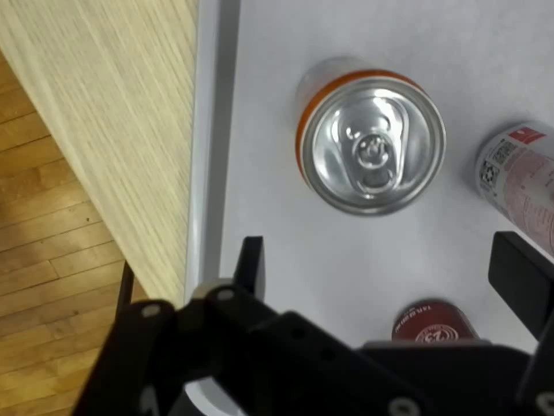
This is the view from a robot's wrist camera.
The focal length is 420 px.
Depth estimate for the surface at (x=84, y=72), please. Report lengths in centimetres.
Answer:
~25.2 centimetres.
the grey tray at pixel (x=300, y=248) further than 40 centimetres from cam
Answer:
No.
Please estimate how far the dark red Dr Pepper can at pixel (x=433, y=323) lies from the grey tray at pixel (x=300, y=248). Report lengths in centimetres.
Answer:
~10.0 centimetres.
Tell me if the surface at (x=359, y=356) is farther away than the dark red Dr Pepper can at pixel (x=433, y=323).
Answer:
No.
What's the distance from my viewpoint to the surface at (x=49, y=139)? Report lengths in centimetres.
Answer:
~102.8 centimetres.
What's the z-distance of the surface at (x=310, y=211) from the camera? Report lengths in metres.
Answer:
~0.276 metres.
